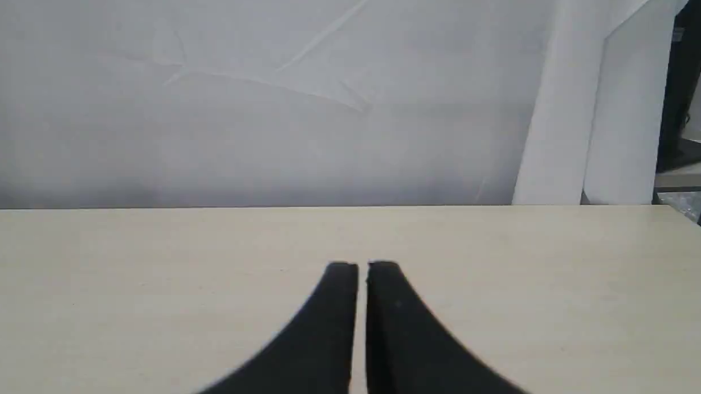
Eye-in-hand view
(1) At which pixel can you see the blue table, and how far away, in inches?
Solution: I don't see a blue table.
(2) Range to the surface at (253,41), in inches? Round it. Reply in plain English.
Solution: Estimated at 25 inches.
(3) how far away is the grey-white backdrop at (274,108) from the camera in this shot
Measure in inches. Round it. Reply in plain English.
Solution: Estimated at 26 inches.
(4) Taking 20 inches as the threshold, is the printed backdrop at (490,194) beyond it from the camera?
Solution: I don't see any printed backdrop in this image.
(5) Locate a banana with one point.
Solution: No banana in view, so I can't say.
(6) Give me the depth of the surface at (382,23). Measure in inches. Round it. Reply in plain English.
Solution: Somewhere near 25 inches.
